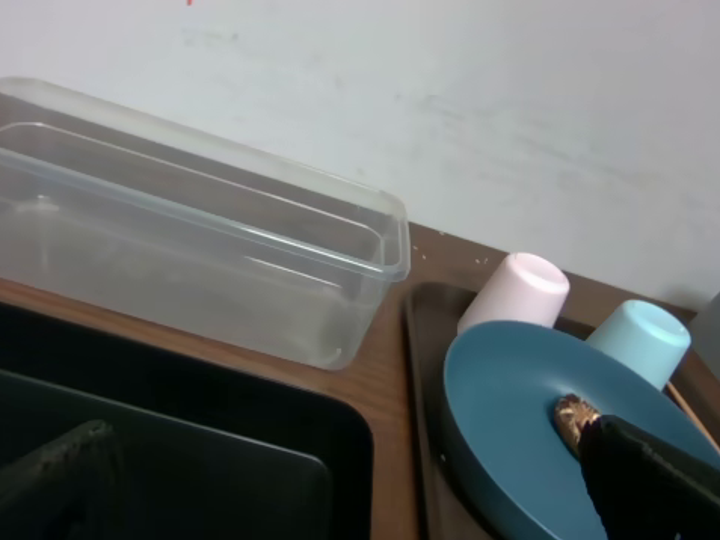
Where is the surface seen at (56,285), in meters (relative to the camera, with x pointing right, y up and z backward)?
(-0.204, -0.011, -0.324)

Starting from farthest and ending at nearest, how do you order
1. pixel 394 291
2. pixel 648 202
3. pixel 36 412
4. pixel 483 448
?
1. pixel 648 202
2. pixel 394 291
3. pixel 483 448
4. pixel 36 412

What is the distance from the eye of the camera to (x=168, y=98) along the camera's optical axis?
0.561 metres

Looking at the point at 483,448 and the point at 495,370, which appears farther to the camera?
the point at 495,370

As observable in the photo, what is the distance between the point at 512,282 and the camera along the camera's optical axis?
0.394 m

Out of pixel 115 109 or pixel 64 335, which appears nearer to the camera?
pixel 64 335

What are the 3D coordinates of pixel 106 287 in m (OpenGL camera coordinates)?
(-0.169, -0.012, -0.323)

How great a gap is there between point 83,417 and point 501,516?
0.228 metres

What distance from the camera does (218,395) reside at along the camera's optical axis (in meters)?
0.272

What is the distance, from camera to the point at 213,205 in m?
0.389

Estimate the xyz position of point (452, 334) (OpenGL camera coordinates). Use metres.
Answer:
(0.082, -0.057, -0.440)

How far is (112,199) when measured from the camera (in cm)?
28.3

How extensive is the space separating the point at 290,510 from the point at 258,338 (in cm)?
12.2

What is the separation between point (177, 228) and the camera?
0.295 metres

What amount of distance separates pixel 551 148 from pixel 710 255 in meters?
0.274

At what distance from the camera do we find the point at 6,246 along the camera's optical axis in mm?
308

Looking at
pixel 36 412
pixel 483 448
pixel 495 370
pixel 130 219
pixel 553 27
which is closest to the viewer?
pixel 36 412

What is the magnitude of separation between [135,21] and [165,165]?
242mm

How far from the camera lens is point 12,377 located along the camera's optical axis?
0.265m

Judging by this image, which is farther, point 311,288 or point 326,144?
point 326,144

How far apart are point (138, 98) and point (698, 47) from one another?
61.9 cm

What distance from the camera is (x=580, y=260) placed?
65.3 cm
